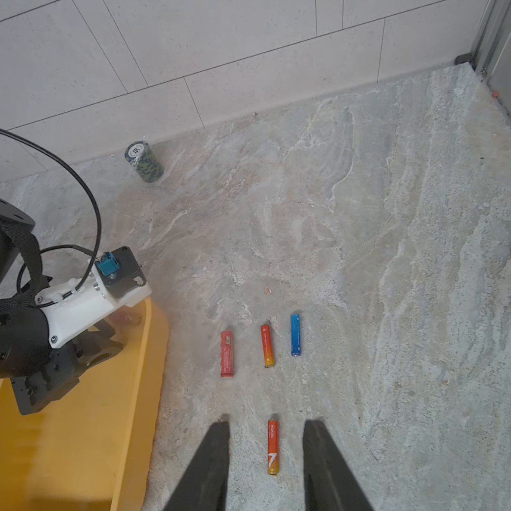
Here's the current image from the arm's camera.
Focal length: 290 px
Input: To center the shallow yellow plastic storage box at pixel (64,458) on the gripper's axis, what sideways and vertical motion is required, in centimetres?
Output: left: 22.8 cm, down: 23.7 cm
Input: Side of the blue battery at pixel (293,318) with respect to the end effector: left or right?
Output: right
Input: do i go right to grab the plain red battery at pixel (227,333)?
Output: no
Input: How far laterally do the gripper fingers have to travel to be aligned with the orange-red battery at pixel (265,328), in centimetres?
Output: left: 0.2 cm
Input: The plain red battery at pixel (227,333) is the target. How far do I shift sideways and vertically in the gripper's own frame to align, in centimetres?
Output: left: 4.6 cm, down: 12.7 cm
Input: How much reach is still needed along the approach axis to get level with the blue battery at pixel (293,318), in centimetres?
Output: 21.0 cm
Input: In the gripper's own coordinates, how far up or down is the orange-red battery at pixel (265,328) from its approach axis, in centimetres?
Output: down: 11.9 cm
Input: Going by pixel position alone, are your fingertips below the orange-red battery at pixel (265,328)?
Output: yes
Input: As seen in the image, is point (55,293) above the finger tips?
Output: yes
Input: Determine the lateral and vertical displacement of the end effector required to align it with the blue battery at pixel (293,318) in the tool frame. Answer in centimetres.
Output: right: 3.0 cm, down: 10.8 cm
